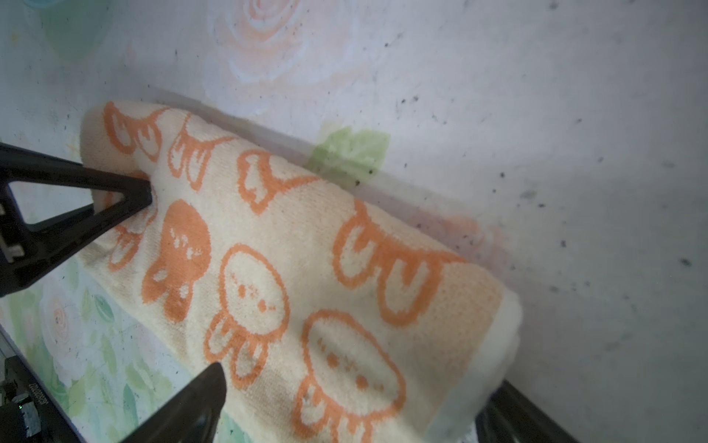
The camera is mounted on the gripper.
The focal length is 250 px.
In the eye-in-hand camera, how far vertically is the towel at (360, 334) from the gripper's approach line? Give it in cm.
1.3 cm up
To get my fingers lined up with the towel, which way and how far do I move sideways? Give it in cm.
0.5 cm right
Along the gripper's pointing direction, how far is the fingertip plane from the towel? Give it in cm.
0.6 cm
